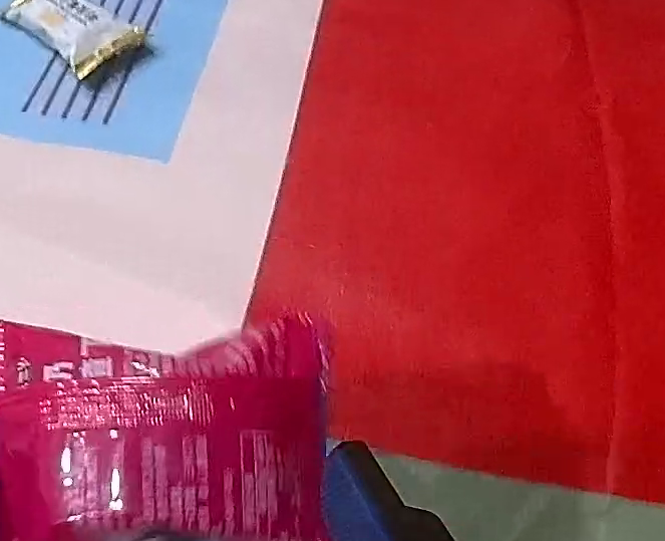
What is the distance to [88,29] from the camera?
16.6 centimetres

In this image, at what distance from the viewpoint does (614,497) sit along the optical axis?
0.448ft

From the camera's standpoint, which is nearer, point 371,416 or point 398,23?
point 371,416

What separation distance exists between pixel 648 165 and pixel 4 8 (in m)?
0.222

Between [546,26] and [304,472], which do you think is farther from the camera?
[546,26]

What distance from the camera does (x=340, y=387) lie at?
0.457 ft

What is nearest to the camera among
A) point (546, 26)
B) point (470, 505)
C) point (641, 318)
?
point (470, 505)

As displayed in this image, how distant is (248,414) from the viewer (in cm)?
11.4

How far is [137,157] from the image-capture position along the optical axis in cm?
15.9

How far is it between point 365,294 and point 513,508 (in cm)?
6.2

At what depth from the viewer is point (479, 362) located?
14.6cm

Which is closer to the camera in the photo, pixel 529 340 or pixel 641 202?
pixel 529 340

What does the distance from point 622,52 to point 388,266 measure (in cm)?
13.8

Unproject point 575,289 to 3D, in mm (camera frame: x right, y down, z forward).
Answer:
(67, 5, 159)

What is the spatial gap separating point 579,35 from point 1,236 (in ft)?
0.675

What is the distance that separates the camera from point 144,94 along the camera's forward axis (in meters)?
0.169

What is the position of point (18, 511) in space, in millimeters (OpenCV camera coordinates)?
(-56, 45, 97)

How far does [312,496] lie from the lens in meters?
0.116

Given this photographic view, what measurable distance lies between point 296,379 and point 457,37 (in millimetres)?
131

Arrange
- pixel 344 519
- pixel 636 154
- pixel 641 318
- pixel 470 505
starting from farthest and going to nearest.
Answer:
pixel 636 154 → pixel 641 318 → pixel 470 505 → pixel 344 519

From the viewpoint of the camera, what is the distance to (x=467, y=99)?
183 mm

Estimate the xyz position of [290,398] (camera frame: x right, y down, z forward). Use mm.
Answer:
(-8, 26, 122)

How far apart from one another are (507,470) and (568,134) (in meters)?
0.103
